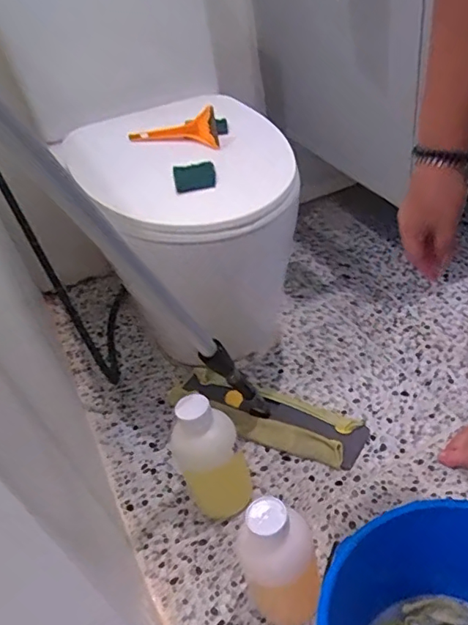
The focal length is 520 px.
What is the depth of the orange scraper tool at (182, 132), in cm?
82.8
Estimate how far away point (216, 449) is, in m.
0.745
